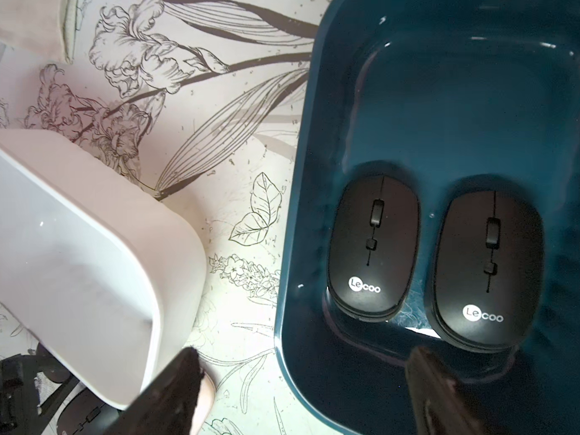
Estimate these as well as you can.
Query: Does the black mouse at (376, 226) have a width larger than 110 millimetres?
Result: no
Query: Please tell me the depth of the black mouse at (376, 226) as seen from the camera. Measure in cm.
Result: Close to 18.9 centimetres.
